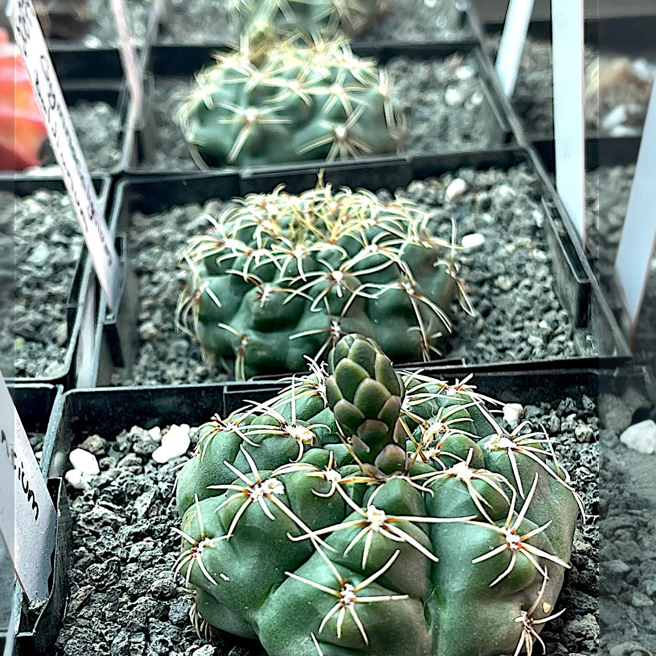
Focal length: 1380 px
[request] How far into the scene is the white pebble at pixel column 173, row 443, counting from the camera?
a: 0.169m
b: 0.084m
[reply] a
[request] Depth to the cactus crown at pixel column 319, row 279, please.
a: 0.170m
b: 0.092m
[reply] a
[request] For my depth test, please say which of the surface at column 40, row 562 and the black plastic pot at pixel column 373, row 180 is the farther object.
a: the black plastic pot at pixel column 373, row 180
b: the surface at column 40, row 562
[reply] a
